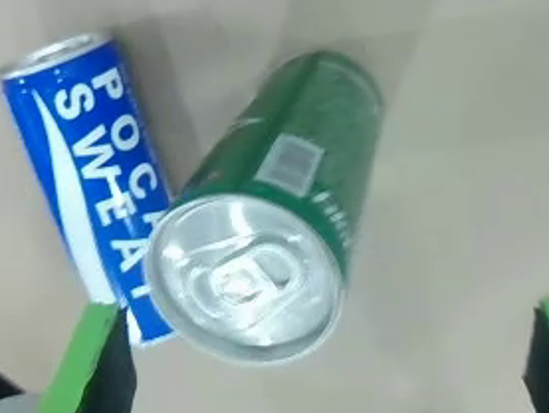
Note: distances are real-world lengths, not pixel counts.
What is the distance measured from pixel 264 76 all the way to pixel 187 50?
34 millimetres

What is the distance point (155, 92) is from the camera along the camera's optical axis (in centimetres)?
30.4

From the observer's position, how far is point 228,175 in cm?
18.2

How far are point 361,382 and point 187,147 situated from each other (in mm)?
147

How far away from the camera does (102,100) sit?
0.28 meters

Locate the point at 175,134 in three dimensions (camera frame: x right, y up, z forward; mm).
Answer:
(-43, 31, 312)

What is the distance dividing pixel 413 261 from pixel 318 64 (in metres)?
0.10

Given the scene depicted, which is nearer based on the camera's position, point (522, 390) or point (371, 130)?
point (371, 130)

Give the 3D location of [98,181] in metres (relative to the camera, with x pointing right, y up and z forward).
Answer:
(-0.070, 0.009, 0.282)

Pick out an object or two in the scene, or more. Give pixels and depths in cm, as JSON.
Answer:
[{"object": "green can", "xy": [264, 211], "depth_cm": 17.1}, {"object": "blue can", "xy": [92, 177], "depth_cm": 28.1}]

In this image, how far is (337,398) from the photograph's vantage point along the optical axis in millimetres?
365

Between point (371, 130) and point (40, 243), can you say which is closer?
point (371, 130)

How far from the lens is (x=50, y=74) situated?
0.27m

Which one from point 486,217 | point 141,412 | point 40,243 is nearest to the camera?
point 486,217

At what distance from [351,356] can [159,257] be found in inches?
7.50

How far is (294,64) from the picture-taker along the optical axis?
26.9 centimetres

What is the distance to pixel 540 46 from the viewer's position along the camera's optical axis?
260mm

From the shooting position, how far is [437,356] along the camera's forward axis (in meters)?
0.34
